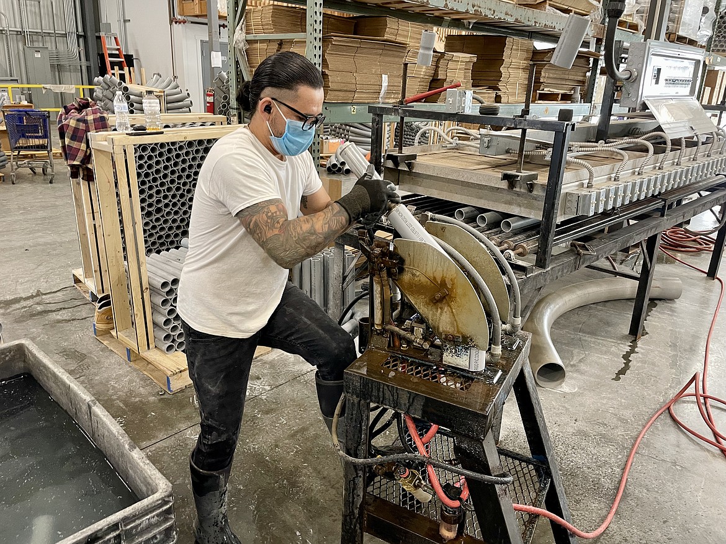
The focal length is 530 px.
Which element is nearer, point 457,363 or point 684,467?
point 457,363

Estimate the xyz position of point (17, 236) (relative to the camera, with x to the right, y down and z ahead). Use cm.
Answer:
(-320, -33, 492)

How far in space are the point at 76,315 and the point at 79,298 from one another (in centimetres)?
30

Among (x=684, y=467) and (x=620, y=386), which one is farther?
(x=620, y=386)

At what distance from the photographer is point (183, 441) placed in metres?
2.28

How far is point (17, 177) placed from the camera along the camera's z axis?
7586 mm

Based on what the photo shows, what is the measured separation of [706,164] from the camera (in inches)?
122

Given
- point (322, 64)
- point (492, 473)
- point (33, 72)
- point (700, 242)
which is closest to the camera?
point (492, 473)

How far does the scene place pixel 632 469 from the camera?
2193 mm

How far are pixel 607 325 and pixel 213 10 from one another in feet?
17.1

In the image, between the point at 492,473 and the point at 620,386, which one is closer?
the point at 492,473

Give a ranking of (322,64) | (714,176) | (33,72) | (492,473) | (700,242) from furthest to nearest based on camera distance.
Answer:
(33,72) > (700,242) > (714,176) > (322,64) > (492,473)

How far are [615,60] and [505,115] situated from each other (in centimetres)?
139

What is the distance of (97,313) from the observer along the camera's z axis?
3.09 metres

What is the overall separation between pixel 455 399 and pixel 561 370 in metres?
1.81

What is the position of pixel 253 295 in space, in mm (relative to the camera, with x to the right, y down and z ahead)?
(-312, 67, 1512)

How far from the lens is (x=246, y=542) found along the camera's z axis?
5.88ft

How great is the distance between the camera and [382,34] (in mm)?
3131

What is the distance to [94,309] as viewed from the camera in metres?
3.54

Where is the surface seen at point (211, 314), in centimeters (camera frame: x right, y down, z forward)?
(-42, 12, 149)

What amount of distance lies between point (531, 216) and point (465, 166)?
0.41 m

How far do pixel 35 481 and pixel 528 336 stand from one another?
1.44 metres

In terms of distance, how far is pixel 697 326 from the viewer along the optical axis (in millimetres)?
3555
